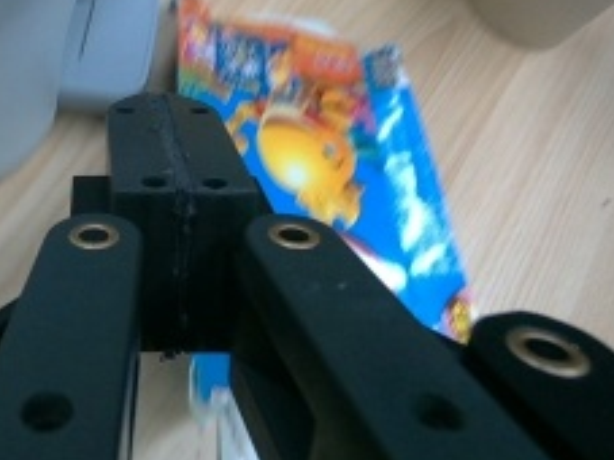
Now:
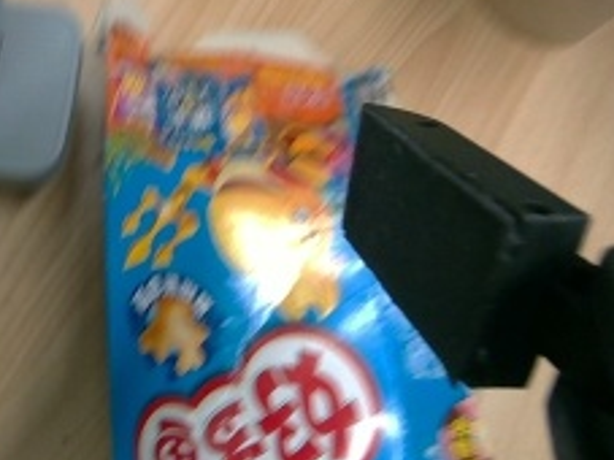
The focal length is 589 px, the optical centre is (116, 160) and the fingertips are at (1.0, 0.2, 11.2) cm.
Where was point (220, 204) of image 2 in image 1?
[265, 133]
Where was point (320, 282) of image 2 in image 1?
[345, 200]
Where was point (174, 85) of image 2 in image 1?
[229, 40]
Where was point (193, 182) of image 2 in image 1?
[244, 114]
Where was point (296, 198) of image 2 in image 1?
[325, 137]
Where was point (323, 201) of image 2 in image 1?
[347, 141]
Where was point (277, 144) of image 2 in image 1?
[309, 95]
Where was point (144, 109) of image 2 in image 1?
[207, 54]
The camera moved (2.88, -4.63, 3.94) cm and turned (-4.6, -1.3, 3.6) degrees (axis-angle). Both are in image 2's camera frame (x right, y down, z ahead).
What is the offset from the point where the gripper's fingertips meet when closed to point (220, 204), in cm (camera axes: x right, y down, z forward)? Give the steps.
In image 1: (265, 133)
Lens distortion: small
Without the rotation = (265, 133) rotated by (4.6, 1.3, -3.6) degrees = (277, 75)
Shift in y = 75 − 204 = -129 px
Pixels from centre = 75 − 160 = -85 px
Depth = (focal length × move down − pixels from centre × move ahead) ÷ shift = (589 × (-4.63) − (-85) × 3.94) ÷ (-129) = (-2727.07 − (-334.9)) ÷ (-129) = -2392.17 ÷ (-129) = 18.5 cm
Right of the camera = (x − centre x) × depth ÷ focal length = (220 − 116) × 18.5 ÷ 589 = 3.3 cm
Down from the camera = (y − centre y) × depth ÷ focal length = (204 − 160) × 18.5 ÷ 589 = 1.4 cm
From the fingertips = (right, down, depth) − fingertips = (3.3, 1.4, 18.5) − (1.0, 0.2, 11.2) = (2.3, 1.2, 7.3) cm
Is that point where the fingertips would close? no
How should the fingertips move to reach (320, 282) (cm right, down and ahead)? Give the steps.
In image 1: (345, 200)
Lens distortion: small
Without the rotation = (345, 200) rotated by (4.6, 1.3, -3.6) degrees = (361, 138)
Shift in y = 138 − 282 = -144 px
Pixels from centre = 138 − 160 = -22 px
Depth = (focal length × move down − pixels from centre × move ahead) ÷ shift = (589 × (-4.63) − (-22) × 3.94) ÷ (-144) = (-2727.07 − (-86.68)) ÷ (-144) = -2640.39 ÷ (-144) = 18.3 cm
Right of the camera = (x − centre x) × depth ÷ focal length = (320 − 116) × 18.3 ÷ 589 = 6.3 cm
Down from the camera = (y − centre y) × depth ÷ focal length = (282 − 160) × 18.3 ÷ 589 = 3.8 cm
From the fingertips = (right, down, depth) − fingertips = (6.3, 3.8, 18.3) − (1.0, 0.2, 11.2) = (5.3, 3.6, 7.1) cm
Is that point where the fingertips would close? no
